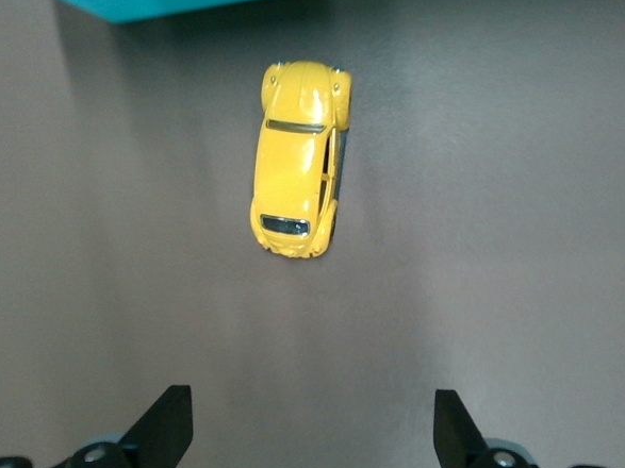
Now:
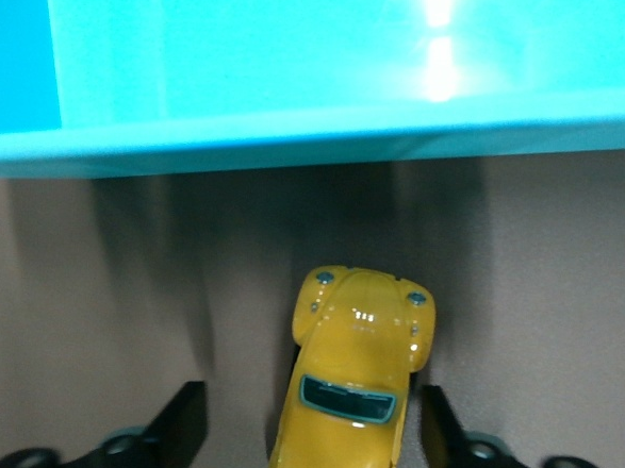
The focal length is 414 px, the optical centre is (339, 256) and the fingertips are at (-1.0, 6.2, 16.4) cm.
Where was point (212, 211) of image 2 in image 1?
[204, 43]
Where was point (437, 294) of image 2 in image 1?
[361, 72]
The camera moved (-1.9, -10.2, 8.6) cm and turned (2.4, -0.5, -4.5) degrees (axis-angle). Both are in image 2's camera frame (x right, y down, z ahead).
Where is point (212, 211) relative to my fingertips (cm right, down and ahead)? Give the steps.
In image 1: (204, 43)
Lens distortion: small
With the camera's turn undone = (204, 43) rotated by (-2.4, 0.5, 4.5) degrees = (227, 56)
Disparity in y = 56 - 211 = -155 px
Pixels from centre = 56 - 256 = -200 px
Depth = (focal length · move down - pixels from centre · move ahead) / disparity = (414 · (-10.2) - (-200) · 8.6) / (-155) = (-4222.8 - (-1720)) / (-155) = -2502.8 / (-155) = 16.1 cm
Right of the camera = (x - centre x) · depth / focal length = (212 - 339) · 16.1 / 414 = -4.9 cm
Down from the camera = (y - centre y) · depth / focal length = (211 - 256) · 16.1 / 414 = -1.8 cm
Offset = (right, down, depth) - fingertips = (-4.9, -1.8, 16.1) - (-1.0, 6.2, 16.4) = (-3.9, -8.0, -0.3) cm
If I closed now, would that point be between the fingertips? no
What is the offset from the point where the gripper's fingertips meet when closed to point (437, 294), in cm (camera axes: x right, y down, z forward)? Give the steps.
In image 1: (361, 72)
Lens distortion: small
With the camera's turn undone = (361, 72) rotated by (-2.4, 0.5, 4.5) degrees = (378, 95)
Disparity in y = 95 - 294 = -199 px
Pixels from centre = 95 - 256 = -161 px
Depth = (focal length · move down - pixels from centre · move ahead) / disparity = (414 · (-10.2) - (-161) · 8.6) / (-199) = (-4222.8 - (-1384.6)) / (-199) = -2838.2 / (-199) = 14.3 cm
Right of the camera = (x - centre x) · depth / focal length = (437 - 339) · 14.3 / 414 = 3.4 cm
Down from the camera = (y - centre y) · depth / focal length = (294 - 256) · 14.3 / 414 = 1.3 cm
Offset = (right, down, depth) - fingertips = (3.4, 1.3, 14.3) - (-1.0, 6.2, 16.4) = (4.4, -4.9, -2.1) cm
If I closed now, would that point be between the fingertips? no
